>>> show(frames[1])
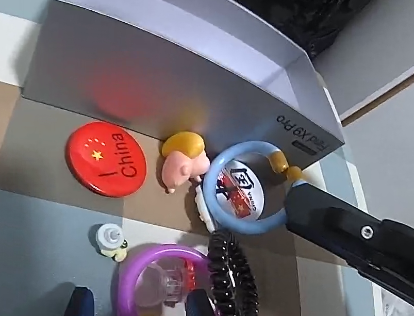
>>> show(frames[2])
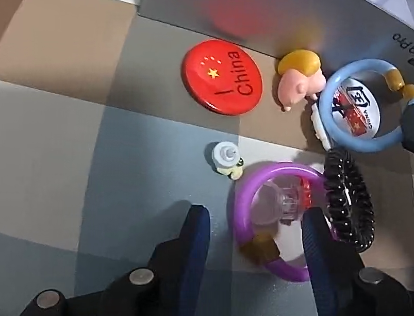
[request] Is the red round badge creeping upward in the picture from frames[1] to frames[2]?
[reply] Yes
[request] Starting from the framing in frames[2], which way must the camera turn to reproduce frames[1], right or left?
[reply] Right
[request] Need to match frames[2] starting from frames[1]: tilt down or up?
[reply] Down
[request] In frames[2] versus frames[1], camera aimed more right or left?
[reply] Left
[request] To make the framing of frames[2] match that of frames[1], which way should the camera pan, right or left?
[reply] Right
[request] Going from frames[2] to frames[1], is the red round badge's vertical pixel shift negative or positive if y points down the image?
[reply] Positive
